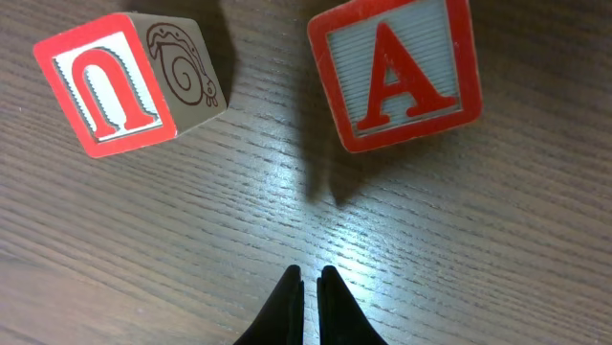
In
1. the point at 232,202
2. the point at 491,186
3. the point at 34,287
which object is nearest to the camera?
the point at 491,186

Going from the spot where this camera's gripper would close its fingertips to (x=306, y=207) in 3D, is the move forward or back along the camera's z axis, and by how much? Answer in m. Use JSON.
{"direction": "forward", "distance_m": 0.020}

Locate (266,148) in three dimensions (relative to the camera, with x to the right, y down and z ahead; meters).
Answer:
(-0.015, -0.009, 0.108)

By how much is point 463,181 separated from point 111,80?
10.4 cm

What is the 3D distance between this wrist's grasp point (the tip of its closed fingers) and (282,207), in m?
0.031

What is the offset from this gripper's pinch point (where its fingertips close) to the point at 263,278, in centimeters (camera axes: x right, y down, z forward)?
(-1.8, 1.1, 3.7)

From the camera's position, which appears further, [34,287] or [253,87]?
[34,287]

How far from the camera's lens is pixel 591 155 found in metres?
0.090

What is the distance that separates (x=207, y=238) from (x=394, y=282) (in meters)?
0.077

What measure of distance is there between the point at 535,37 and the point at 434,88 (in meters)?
0.044

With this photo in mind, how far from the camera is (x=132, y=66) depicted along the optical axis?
0.073 meters

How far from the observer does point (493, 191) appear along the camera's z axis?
0.326 feet

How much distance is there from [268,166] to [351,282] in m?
0.057

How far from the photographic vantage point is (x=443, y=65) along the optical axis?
0.061 m

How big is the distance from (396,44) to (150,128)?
2.42 inches

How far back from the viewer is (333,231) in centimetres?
11.7

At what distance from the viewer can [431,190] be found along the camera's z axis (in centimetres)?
10.3

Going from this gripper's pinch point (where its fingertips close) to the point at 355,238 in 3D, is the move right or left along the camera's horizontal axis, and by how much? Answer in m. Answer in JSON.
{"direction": "right", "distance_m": 0.018}

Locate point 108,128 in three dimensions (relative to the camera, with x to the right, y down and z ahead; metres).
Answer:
(-0.052, -0.011, 0.080)

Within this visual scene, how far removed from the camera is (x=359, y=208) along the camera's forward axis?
0.111 meters

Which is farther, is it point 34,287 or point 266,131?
point 34,287

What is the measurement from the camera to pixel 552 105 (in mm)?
87

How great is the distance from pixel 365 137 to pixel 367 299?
8.3 cm

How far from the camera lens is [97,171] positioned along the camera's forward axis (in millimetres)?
126

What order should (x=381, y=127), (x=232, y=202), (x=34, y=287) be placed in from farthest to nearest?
(x=34, y=287) → (x=232, y=202) → (x=381, y=127)

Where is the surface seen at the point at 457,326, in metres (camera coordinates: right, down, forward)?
(0.059, 0.061, 0.123)

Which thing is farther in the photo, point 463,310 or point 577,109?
point 463,310
